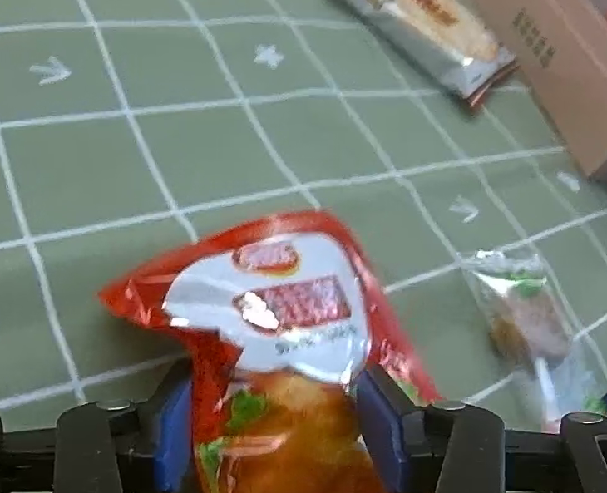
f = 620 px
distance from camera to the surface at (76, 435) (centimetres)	9
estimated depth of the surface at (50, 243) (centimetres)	18
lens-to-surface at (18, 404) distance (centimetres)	14
